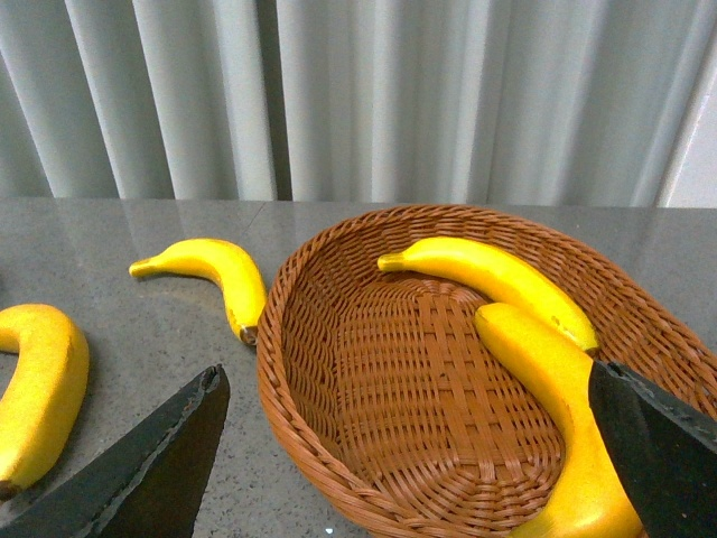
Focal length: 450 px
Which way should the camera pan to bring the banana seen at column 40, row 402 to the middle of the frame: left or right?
left
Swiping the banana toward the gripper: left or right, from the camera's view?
right
